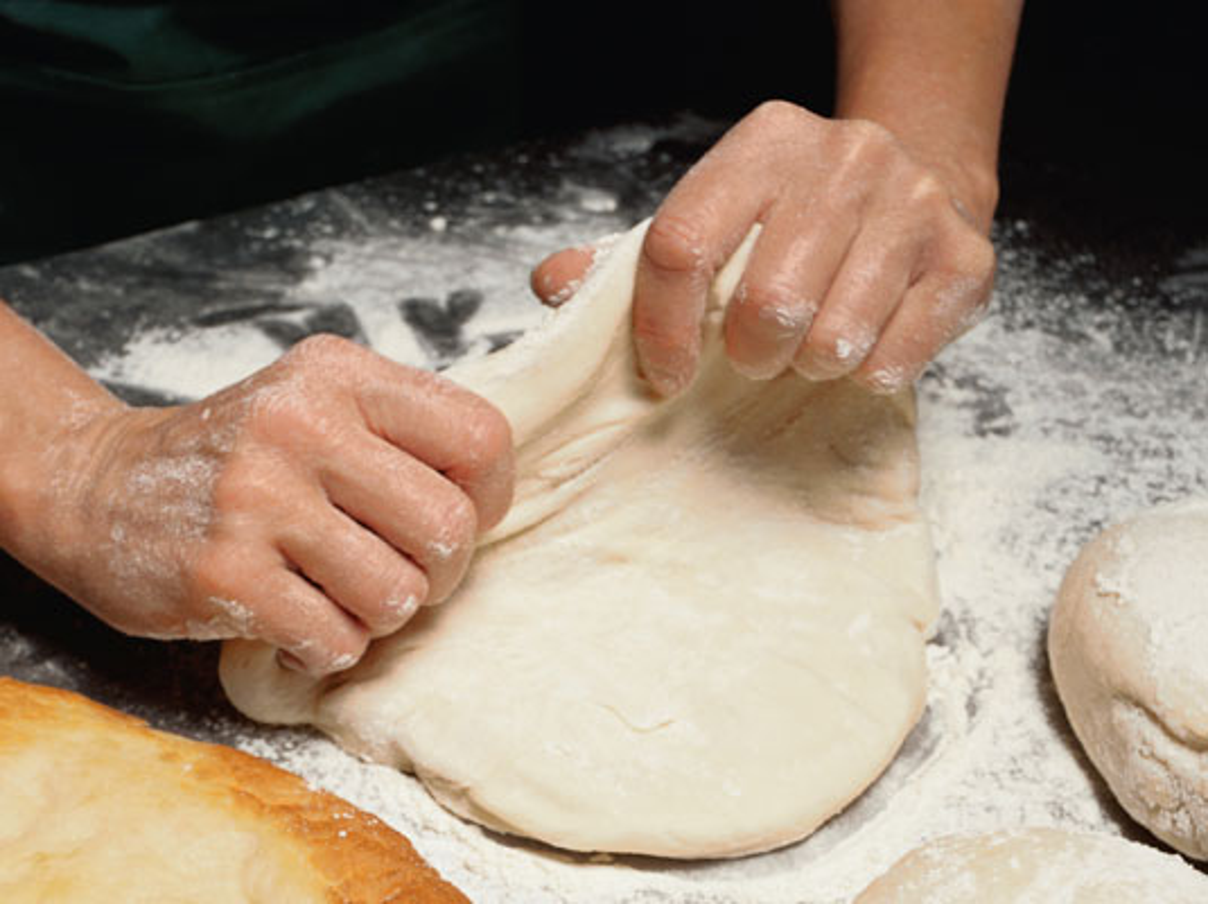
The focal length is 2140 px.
(1) What's the camera depth reading for the dough at (x=655, y=606)?
Solution: The distance between the lens and the dough at (x=655, y=606) is 55 centimeters.
(2) Which one is closer up, pixel (x=597, y=412) or pixel (x=522, y=236)?
Solution: Between pixel (x=597, y=412) and pixel (x=522, y=236), the one more in the foreground is pixel (x=597, y=412).
(3) How far does the camera sit from pixel (x=592, y=740)?
Solution: Seen from the camera, pixel (x=592, y=740) lies at a depth of 52 centimeters.
(4) What depth would a depth sensor at the camera report for pixel (x=678, y=703)?
Solution: The camera is separated from pixel (x=678, y=703) by 53 centimeters.
(5) The dough at (x=655, y=606) and pixel (x=597, y=412): distance?
Solution: Going straight from the dough at (x=655, y=606) to pixel (x=597, y=412) covers 5 centimeters.
